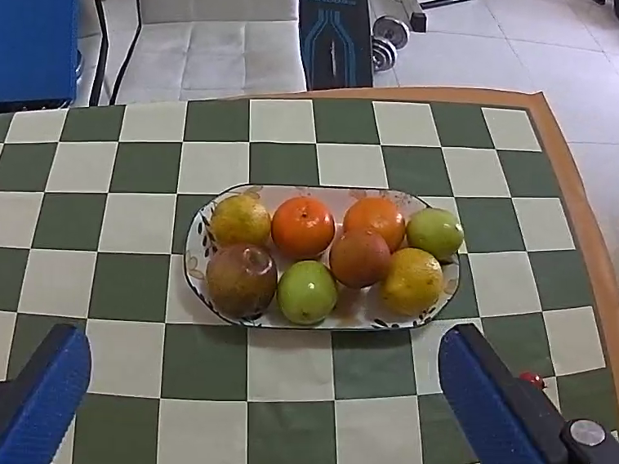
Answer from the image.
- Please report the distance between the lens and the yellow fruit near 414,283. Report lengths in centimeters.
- Maybe 42.5 centimeters.
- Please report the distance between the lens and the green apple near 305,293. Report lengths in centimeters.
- Maybe 42.4 centimeters.
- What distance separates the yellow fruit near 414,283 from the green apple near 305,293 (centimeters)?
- Approximately 9.8 centimeters.
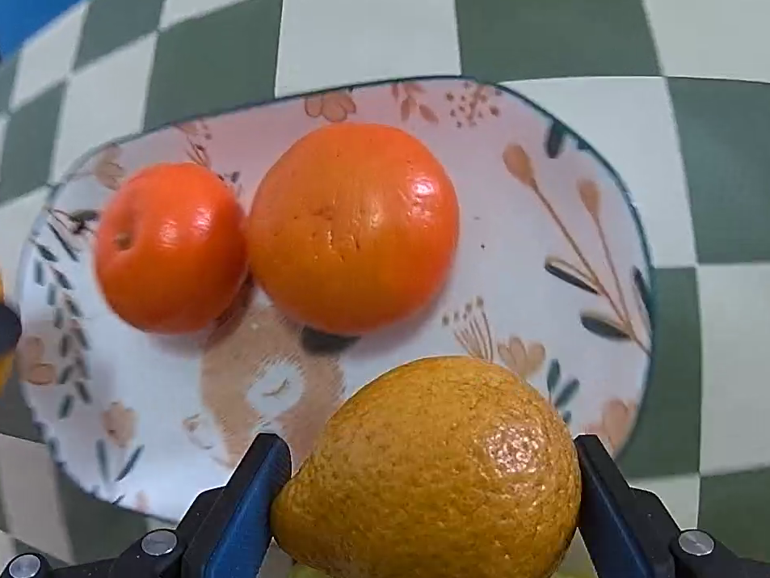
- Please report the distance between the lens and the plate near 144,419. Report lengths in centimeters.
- Maybe 19.1 centimeters.
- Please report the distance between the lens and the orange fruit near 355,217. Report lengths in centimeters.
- Maybe 12.5 centimeters.
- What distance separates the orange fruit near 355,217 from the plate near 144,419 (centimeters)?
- Approximately 14.3 centimeters.
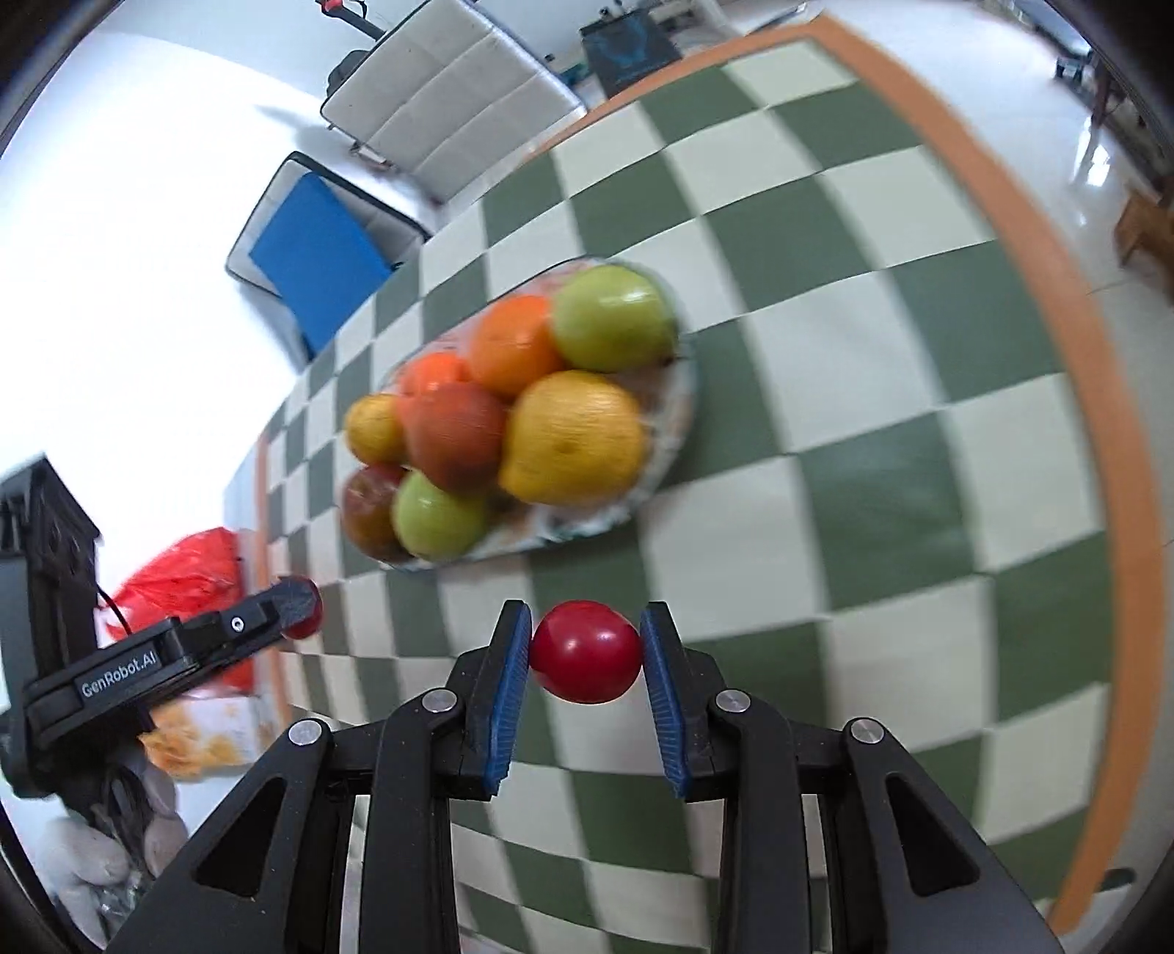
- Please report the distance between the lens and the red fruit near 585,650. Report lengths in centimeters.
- Maybe 11.1 centimeters.
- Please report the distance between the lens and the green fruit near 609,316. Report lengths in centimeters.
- Maybe 18.4 centimeters.
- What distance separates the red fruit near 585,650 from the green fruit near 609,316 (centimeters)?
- Approximately 13.8 centimeters.
